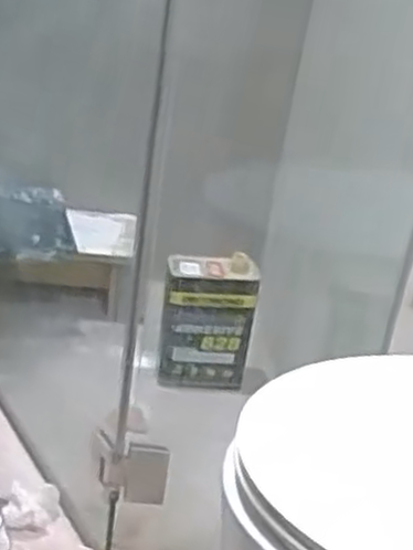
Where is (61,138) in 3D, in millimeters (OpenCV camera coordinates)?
(-334, -313, 1885)

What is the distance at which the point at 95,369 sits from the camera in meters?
1.672

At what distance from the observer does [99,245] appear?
1971 millimetres

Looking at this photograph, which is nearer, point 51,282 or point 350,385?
point 350,385

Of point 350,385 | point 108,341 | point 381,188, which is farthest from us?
point 108,341

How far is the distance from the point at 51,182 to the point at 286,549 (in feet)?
4.602

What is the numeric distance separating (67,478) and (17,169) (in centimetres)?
75.2

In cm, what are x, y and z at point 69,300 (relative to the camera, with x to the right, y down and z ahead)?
(-31.4, 5.9, 186.6)

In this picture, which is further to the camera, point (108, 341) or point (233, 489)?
point (108, 341)

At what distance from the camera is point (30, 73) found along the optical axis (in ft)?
5.818

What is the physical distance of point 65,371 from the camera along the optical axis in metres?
1.644

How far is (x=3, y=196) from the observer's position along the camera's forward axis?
1.856m

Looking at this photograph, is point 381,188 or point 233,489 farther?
point 381,188

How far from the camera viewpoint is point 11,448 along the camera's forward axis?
4.546 ft

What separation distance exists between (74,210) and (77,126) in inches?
8.12

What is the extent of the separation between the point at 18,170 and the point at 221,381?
0.678 meters

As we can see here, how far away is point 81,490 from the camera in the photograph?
4.674 ft

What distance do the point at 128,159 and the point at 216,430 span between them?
714 mm

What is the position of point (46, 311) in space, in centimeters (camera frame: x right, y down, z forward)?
(-37.0, 8.6, 188.9)

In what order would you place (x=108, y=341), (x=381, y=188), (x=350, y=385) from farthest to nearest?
(x=108, y=341), (x=381, y=188), (x=350, y=385)

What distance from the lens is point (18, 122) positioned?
1.824m

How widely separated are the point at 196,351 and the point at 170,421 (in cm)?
14.5

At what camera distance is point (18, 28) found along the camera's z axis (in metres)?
1.728
